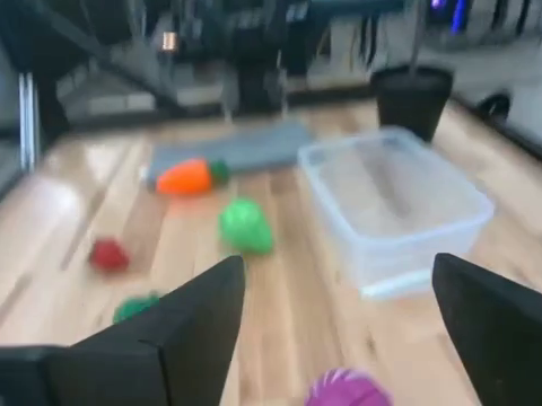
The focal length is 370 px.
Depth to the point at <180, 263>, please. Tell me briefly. That's 0.386 m.
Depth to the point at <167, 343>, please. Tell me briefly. That's 0.062 m.
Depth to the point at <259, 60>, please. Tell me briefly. That's 0.665 m.
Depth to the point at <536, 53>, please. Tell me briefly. That's 3.861 m.
